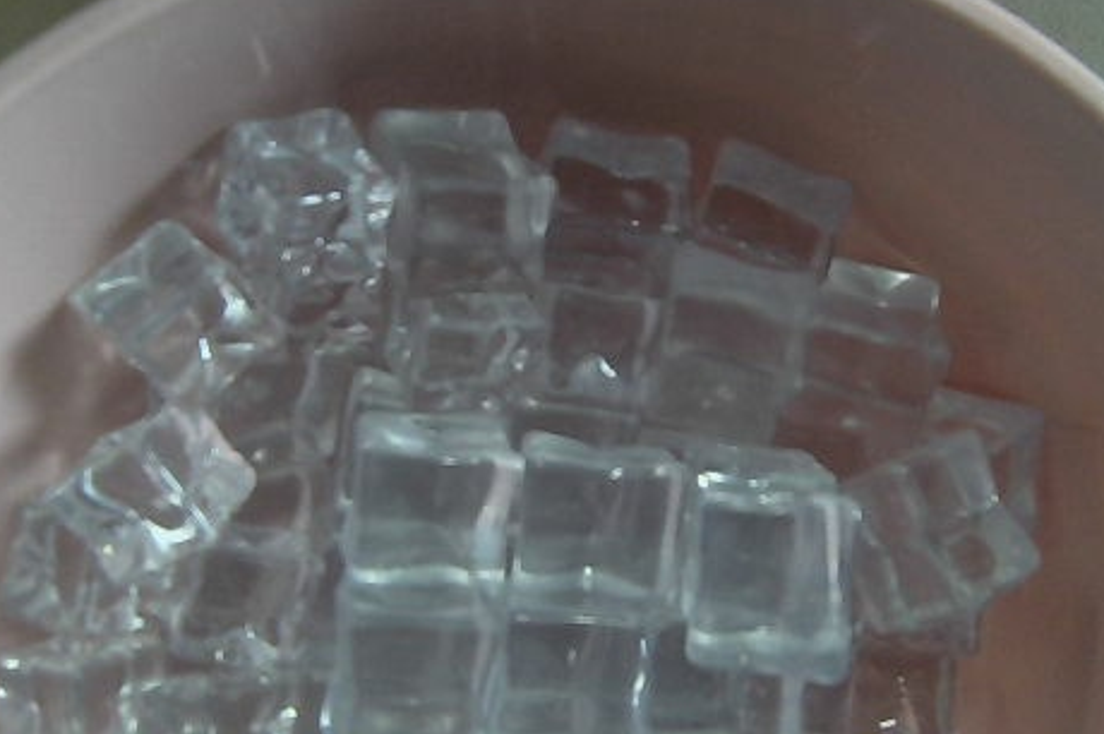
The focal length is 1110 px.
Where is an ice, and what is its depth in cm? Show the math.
Pixel: (176, 310)
Edge pixels: (121, 255), (236, 371)
Size in the image = √((236 - 121)² + (371 - 255)²) = 163 px
Real size ≈ 2.2 cm
Distance from the camera = focal length × real size / size in the image = 1110 × 2.2 / 163 = 15.0 cm
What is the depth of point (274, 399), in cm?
16.5
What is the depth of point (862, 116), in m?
0.158
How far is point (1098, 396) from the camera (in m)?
0.169
